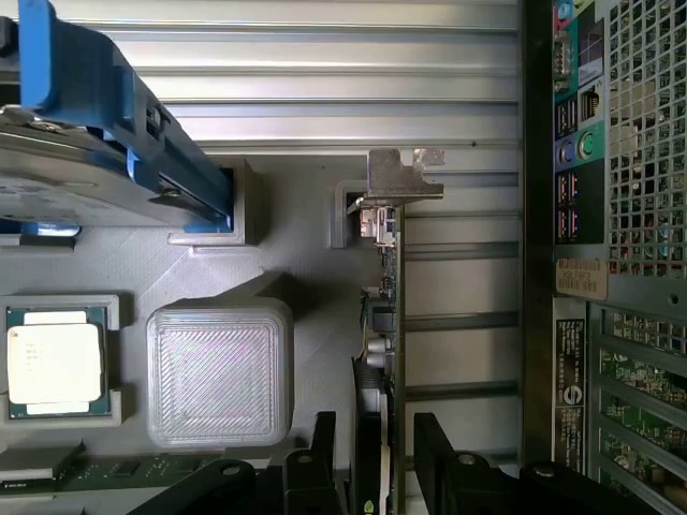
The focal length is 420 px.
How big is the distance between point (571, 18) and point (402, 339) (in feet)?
0.58

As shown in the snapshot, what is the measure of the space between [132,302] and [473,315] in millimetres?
184

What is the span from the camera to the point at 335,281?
22.8cm

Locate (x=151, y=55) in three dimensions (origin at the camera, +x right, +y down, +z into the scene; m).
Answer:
(-0.101, -0.110, 0.223)

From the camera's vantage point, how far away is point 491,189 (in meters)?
0.24

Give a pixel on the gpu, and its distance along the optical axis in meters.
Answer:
(393, 311), 0.156 meters

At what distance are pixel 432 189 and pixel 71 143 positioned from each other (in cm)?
7.8

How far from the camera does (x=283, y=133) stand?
0.749 feet

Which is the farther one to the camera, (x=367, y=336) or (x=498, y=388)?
(x=498, y=388)

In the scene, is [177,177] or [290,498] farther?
[177,177]

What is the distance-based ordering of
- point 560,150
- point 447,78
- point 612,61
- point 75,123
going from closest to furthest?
point 75,123, point 612,61, point 560,150, point 447,78

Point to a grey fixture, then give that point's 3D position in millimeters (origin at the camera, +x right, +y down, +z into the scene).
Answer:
(301, 300), at (-22, 20, 226)

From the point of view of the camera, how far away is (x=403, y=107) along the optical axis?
233mm

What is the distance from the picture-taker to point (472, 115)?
9.29 inches

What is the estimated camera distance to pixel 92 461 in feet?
0.69

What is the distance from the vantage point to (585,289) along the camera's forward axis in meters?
0.19

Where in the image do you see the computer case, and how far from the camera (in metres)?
(537, 268), 0.220 metres

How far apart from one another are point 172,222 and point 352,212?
81 millimetres

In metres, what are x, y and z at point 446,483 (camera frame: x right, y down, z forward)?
(0.025, 0.054, 0.103)

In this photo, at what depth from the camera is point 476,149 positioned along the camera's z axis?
9.31 inches
